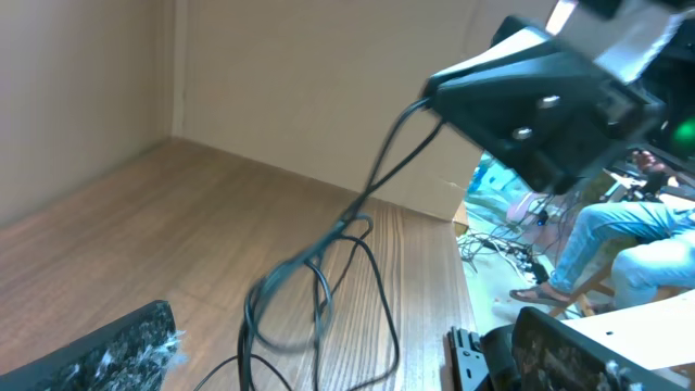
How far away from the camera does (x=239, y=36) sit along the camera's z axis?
2.690 ft

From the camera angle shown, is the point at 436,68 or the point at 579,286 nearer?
the point at 436,68

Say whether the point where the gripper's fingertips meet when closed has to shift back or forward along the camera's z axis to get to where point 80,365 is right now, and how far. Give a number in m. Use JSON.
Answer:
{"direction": "back", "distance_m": 0.033}

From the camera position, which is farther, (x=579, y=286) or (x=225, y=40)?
(x=579, y=286)

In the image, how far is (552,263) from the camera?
235.1 centimetres

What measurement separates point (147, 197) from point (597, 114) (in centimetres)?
75.1

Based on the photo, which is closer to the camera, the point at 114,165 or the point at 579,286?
the point at 114,165

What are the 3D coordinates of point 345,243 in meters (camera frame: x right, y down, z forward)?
(-0.005, 0.100, 0.748)

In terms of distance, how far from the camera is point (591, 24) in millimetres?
185

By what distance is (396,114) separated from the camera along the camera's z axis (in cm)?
84.3

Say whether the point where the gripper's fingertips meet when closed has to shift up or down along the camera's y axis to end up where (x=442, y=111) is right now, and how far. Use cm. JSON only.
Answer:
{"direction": "up", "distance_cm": 7.7}

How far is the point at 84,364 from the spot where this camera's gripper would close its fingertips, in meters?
0.057

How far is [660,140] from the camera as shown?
242mm

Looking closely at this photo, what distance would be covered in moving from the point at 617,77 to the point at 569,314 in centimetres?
205.8

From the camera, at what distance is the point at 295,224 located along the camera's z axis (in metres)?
0.758

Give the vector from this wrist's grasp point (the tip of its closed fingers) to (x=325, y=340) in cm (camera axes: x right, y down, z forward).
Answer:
(-3.3, 18.3, 43.4)

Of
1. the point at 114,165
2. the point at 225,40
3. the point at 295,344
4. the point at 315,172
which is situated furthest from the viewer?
the point at 315,172

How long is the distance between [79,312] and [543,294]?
212.4 centimetres

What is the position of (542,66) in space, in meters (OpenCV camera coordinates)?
(0.098, -0.065, 0.175)

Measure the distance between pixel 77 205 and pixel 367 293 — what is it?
550 millimetres

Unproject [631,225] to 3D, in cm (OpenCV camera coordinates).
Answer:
(118.7, 12.1, 145.7)

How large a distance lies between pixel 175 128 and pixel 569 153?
0.975 m

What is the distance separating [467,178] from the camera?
0.889m

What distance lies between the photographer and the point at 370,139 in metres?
0.883

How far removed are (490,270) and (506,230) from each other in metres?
0.460

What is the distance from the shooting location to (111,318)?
1.538 feet

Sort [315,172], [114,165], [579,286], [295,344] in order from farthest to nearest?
[579,286] > [315,172] > [114,165] > [295,344]
